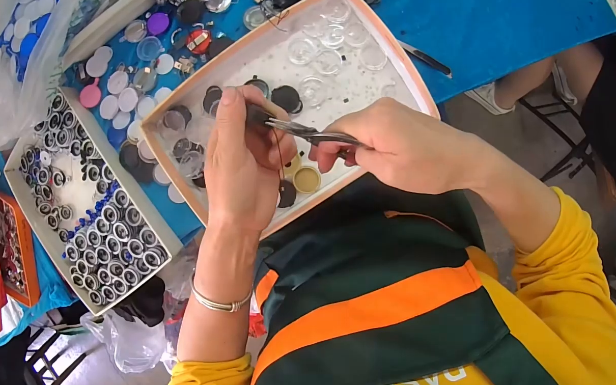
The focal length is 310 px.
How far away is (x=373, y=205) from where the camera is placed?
441 millimetres

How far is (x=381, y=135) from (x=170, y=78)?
27.4 cm

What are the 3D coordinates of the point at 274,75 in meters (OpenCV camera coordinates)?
(-0.035, -0.137, 0.345)

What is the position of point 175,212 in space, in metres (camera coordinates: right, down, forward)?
(-0.167, 0.023, 0.371)

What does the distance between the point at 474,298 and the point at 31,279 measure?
636mm

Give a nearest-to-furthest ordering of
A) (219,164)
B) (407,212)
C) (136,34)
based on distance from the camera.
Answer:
1. (219,164)
2. (136,34)
3. (407,212)

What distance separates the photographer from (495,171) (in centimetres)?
20.6

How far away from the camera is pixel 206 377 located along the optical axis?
0.840 ft

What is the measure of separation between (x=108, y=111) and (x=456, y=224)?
490 millimetres

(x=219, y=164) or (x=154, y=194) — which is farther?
(x=154, y=194)

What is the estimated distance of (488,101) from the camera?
0.823 metres

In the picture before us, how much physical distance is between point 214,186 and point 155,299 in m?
0.459

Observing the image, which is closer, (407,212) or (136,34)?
(136,34)

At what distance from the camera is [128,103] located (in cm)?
33.6

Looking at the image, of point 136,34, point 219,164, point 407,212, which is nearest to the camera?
point 219,164

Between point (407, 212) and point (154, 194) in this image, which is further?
point (407, 212)

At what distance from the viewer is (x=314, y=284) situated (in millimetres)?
302

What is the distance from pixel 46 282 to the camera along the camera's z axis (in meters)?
0.393

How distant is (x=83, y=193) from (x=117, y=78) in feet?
0.556

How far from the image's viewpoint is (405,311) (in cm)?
22.8

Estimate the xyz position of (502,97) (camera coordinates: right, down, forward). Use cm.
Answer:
(59.2, -30.2, 78.6)

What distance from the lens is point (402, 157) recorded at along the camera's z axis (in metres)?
0.202

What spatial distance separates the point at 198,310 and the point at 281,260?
0.197 meters
